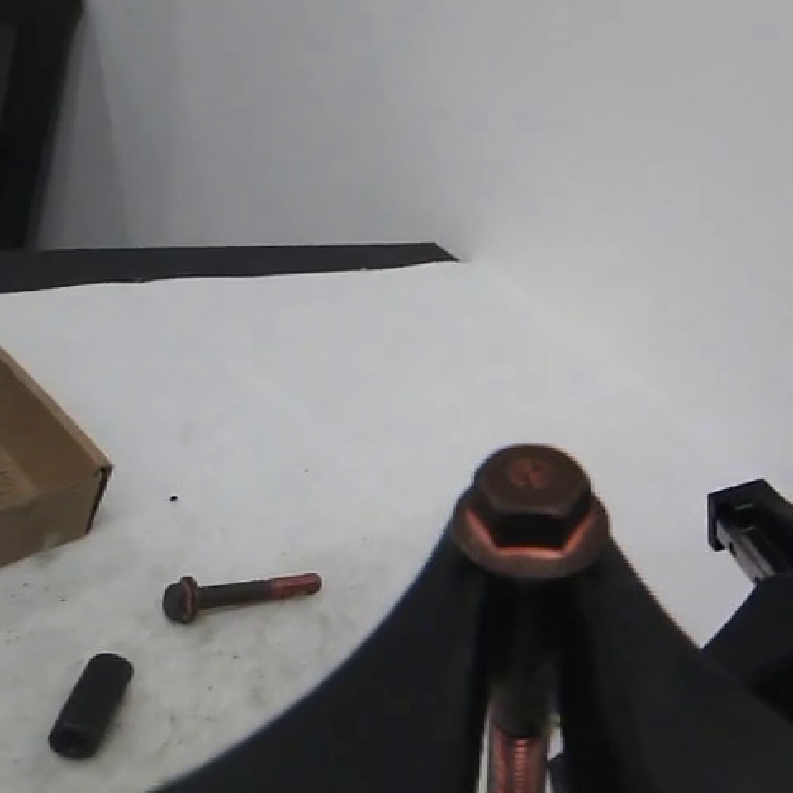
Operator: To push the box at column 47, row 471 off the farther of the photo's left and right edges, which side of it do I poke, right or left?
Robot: left
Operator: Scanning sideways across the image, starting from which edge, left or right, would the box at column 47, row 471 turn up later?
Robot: right
